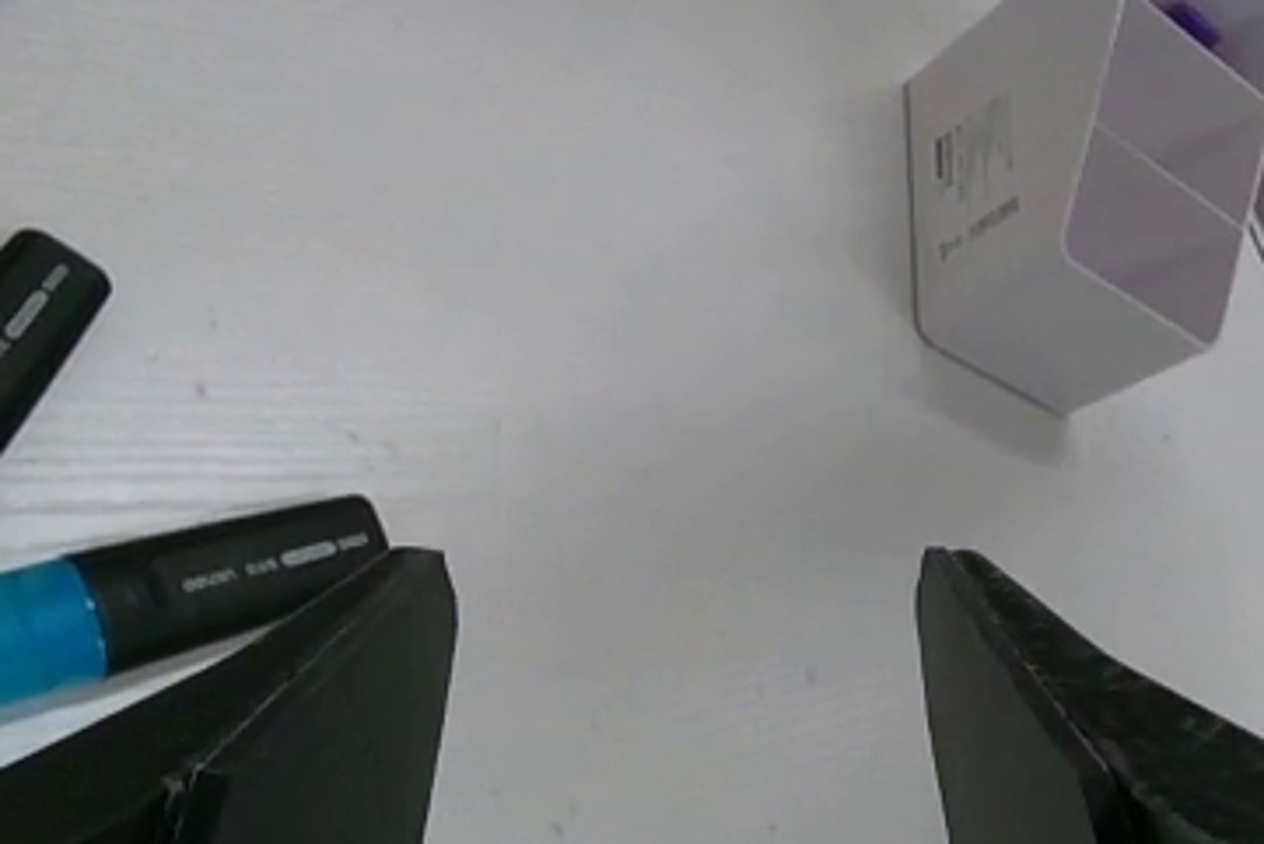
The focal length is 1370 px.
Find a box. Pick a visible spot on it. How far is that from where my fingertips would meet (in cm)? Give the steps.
Where the fingertips would meet: at (680, 576), depth ≈ 14.9 cm
Box: at (1094, 127), depth ≈ 49.1 cm
Forward = object depth − fingertip depth = 49.1 − 14.9 = 34.2 cm
Right of the fingertips ≈ 13.5 cm
Down from the fingertips ≈ -12.3 cm
Distance = √(forward² + right² + down²) = √(34.2² + 13.5² + (-12.3)²) = 38.8 cm
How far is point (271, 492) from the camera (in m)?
0.33
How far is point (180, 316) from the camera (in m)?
0.33
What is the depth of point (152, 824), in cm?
7.6
